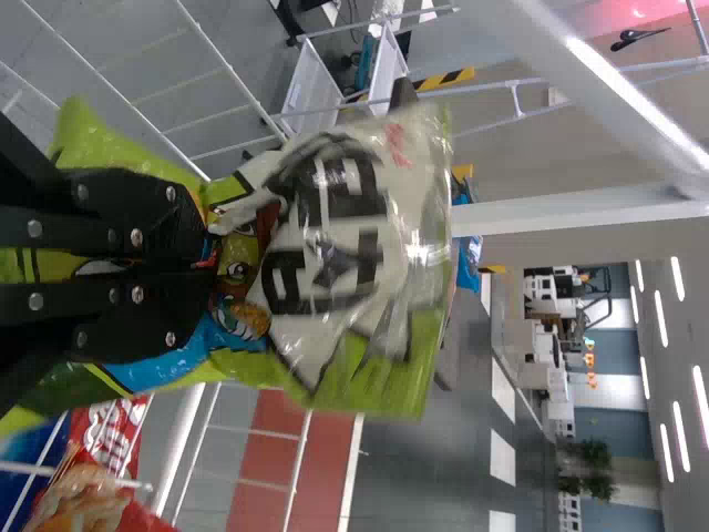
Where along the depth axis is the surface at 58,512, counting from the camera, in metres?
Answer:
0.194
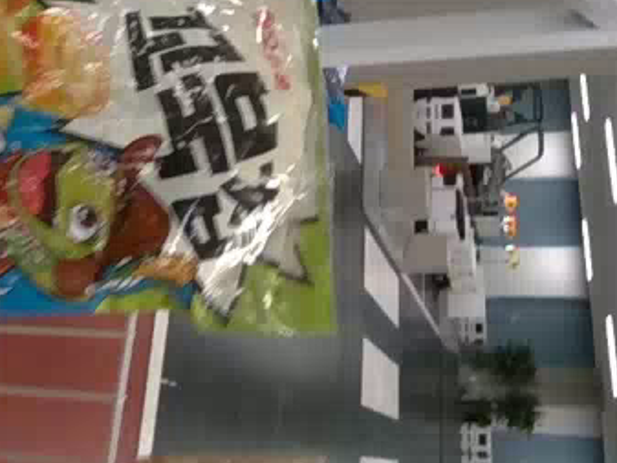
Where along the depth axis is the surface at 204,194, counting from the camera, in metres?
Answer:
0.282
